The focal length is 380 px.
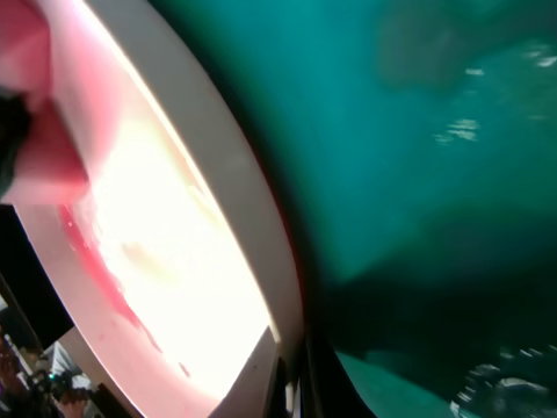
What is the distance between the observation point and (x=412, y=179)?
0.07 meters

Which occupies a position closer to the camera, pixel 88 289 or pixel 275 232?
pixel 275 232

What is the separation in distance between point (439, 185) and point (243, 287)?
6.8 centimetres

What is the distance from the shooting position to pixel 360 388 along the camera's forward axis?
0.10 m

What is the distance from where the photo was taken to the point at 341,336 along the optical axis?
0.323 feet

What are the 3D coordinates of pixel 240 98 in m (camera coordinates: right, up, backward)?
(-0.009, 0.025, -0.087)

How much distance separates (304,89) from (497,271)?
0.159ft

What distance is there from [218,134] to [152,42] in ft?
0.07

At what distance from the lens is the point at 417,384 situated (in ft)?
0.29

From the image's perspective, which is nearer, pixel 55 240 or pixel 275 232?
pixel 275 232

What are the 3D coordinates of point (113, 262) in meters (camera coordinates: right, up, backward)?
(-0.079, -0.026, -0.182)

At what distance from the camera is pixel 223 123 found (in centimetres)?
8.1

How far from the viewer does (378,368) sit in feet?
0.31

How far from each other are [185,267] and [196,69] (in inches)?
3.08

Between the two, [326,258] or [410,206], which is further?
[326,258]

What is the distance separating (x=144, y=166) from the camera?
0.423ft

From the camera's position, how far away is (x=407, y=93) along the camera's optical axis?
0.06 m

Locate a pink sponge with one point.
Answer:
(35,70)
